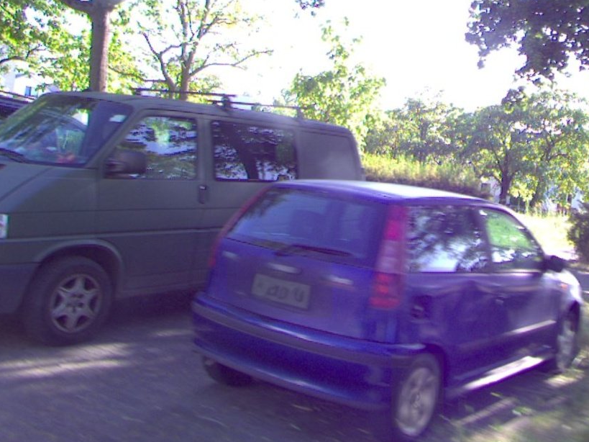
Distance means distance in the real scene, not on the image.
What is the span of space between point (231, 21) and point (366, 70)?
17.5ft

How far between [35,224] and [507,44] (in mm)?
18281

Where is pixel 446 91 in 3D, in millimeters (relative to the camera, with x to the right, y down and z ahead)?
(13182, -10834, 60032)

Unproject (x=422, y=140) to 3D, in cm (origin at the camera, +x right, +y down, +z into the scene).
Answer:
(1131, -685, 6151)

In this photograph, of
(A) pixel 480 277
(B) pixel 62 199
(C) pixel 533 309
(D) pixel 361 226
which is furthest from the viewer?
(B) pixel 62 199

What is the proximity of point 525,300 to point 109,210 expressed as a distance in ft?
10.5

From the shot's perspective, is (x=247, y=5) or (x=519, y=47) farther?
(x=247, y=5)

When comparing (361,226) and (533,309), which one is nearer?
(361,226)

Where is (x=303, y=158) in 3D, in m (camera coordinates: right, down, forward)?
(0.11, -0.62, 7.44)

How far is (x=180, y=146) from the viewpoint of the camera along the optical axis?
667 cm

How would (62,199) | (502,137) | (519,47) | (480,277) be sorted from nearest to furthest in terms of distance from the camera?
(480,277) → (62,199) → (519,47) → (502,137)

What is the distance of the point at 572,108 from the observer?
56766 mm

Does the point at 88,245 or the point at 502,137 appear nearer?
the point at 88,245

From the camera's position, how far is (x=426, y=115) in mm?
61971

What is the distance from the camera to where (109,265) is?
19.6 feet

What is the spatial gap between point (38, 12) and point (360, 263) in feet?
82.8

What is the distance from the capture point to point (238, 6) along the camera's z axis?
2577 cm

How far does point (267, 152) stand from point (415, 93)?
5521 centimetres

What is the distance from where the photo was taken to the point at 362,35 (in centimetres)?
2024

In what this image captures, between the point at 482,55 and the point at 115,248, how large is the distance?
1737cm

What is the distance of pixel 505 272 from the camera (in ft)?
15.7

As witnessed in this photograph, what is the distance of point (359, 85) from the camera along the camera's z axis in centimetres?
1965

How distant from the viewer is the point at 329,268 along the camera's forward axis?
398 centimetres
